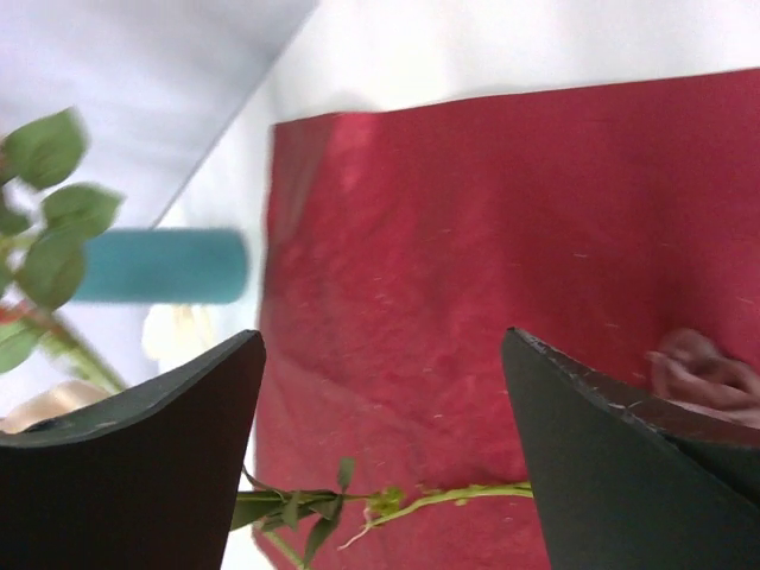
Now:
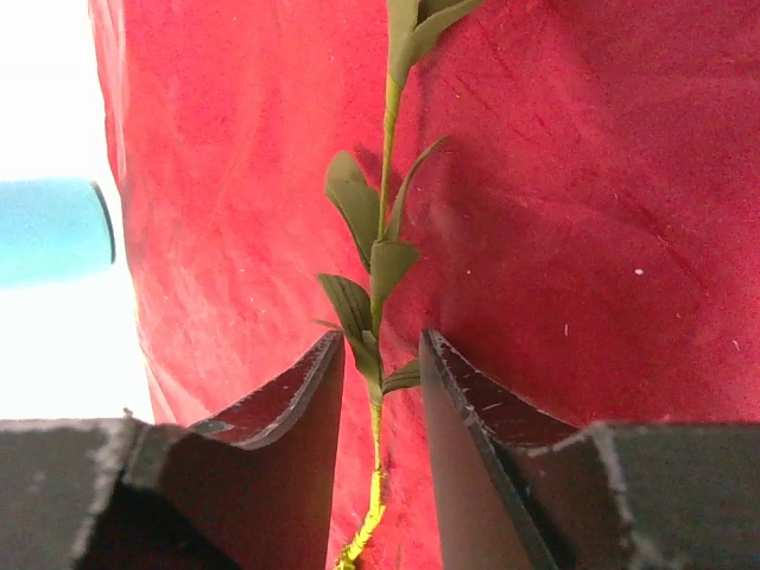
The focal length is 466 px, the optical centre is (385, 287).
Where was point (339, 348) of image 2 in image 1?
on the gripper
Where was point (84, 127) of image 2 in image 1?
[239, 198]
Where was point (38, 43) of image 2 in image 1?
[205, 144]
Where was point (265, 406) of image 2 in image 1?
on the gripper
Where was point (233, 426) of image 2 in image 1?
on the gripper
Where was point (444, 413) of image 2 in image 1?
on the gripper
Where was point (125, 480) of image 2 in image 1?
on the gripper
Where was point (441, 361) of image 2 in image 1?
on the gripper
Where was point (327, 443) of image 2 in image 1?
on the gripper
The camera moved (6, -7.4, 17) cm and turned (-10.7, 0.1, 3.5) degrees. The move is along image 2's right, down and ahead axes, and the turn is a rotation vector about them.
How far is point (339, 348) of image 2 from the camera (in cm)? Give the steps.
In image 1: it moves with the camera, so can't triangulate
Estimated depth: about 12.8 cm
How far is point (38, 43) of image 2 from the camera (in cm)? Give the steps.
In image 1: (205, 144)
Lens distortion: small
Corrected for the turn = (205, 144) rotated by (10.7, -0.1, -3.5) degrees = (178, 54)
Parallax in x = 178 - 38 = 140 px
Pixels from centre = 178 - 385 = -207 px
Depth = (focal length * move right - pixels from centre * move ahead) / parallax = (466 * 6 - (-207) * 17) / 140 = (2796 - (-3519)) / 140 = 6315 / 140 = 45.1 cm
